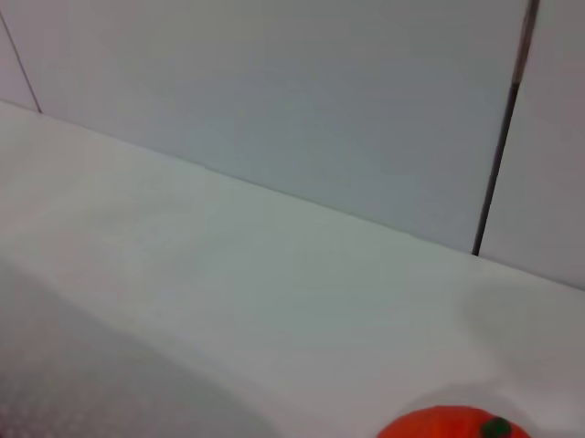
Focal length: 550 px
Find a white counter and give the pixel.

[229, 302]

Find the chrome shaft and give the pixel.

Not visible.

